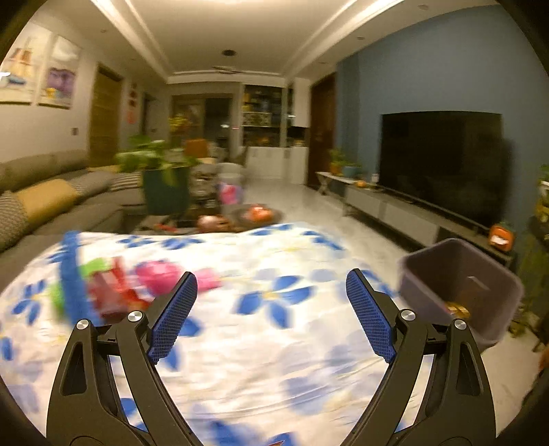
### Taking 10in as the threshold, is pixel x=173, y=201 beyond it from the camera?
Yes

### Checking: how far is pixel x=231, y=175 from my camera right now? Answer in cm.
Estimated at 242.1cm.

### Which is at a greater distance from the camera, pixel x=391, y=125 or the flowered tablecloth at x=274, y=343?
I'd go with pixel x=391, y=125.

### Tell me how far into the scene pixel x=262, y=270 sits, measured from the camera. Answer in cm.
About 32.2cm from the camera.

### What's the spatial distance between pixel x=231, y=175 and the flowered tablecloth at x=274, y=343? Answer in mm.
Around 2374mm, point to point.

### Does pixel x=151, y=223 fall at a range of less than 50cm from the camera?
No

